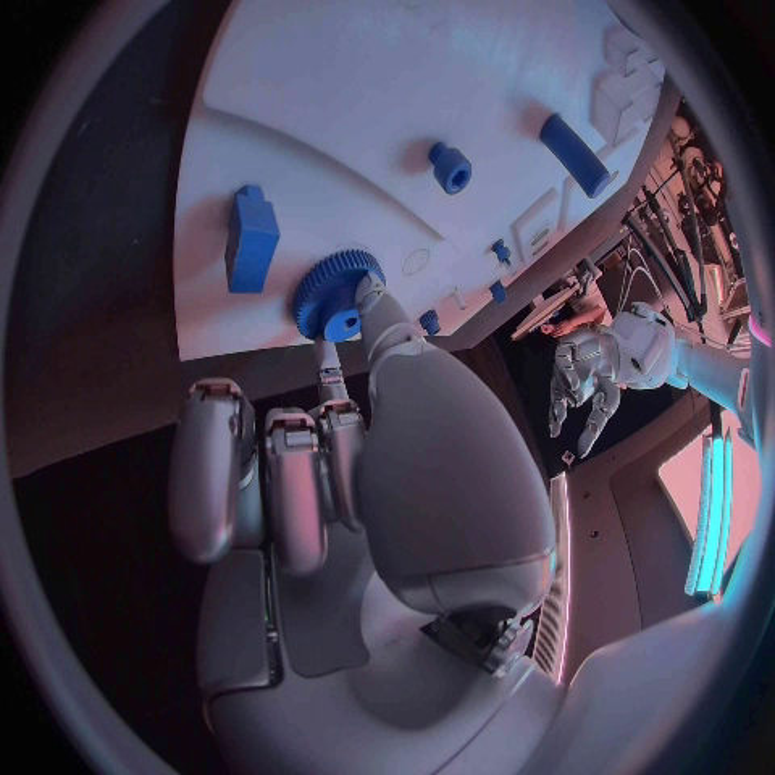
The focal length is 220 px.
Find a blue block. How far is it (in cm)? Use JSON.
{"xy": [254, 234], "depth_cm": 5.0}
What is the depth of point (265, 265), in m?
0.06
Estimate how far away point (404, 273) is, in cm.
15.1
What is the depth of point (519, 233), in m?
0.16
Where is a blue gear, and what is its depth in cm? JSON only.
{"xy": [323, 302], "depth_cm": 11.5}
